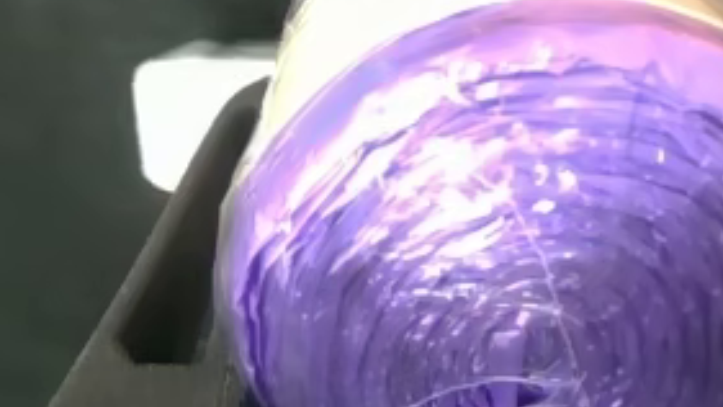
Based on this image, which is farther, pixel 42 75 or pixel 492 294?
pixel 42 75

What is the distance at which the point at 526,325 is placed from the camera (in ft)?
0.22

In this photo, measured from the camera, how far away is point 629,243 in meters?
0.07

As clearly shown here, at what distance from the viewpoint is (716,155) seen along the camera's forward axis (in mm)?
64

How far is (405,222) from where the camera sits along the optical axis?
0.220 ft

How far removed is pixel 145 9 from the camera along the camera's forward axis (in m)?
0.29

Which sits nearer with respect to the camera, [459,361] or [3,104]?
[459,361]

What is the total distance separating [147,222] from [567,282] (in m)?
0.27

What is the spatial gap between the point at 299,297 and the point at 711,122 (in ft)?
0.12

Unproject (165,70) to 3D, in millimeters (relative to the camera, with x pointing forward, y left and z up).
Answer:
(258, 59, 41)

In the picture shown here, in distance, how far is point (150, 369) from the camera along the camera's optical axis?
0.263 feet

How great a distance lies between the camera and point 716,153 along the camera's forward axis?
6.4cm

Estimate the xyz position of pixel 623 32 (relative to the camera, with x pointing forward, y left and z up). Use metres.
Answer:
(0.063, -0.021, 0.013)

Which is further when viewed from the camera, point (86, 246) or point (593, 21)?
point (86, 246)

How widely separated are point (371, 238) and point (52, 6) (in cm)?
26.8

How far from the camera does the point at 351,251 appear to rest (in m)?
0.07

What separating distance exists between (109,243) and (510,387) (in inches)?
11.06
